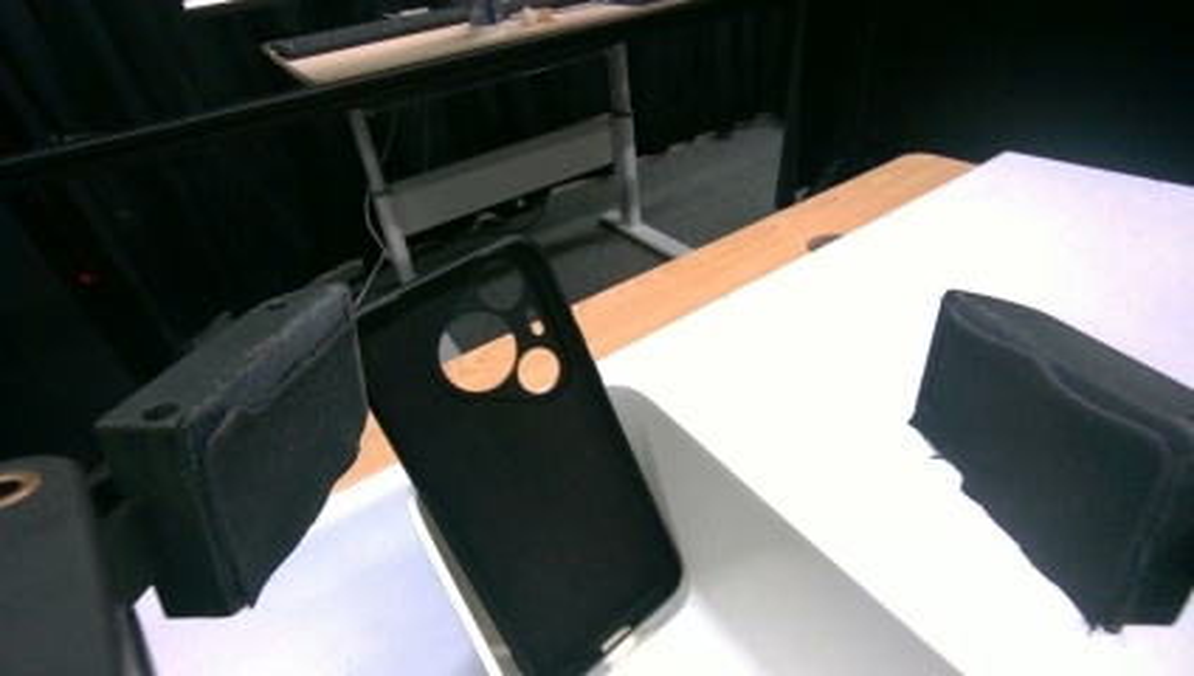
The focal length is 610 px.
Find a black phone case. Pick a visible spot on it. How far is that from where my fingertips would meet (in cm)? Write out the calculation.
Where the fingertips would meet: pixel (650, 349), depth ≈ 11.2 cm
Black phone case: pixel (516, 457), depth ≈ 22.7 cm
Ahead = object depth − fingertip depth = 22.7 − 11.2 = 11.5 cm
Right of the fingertips ≈ -3.9 cm
Down from the fingertips ≈ 4.2 cm
Total distance = √(ahead² + right² + down²) = √(11.5² + (-3.9)² + 4.2²) = 12.8 cm
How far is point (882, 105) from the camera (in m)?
1.496
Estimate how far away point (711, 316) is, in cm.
44.7
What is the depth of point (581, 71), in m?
2.119
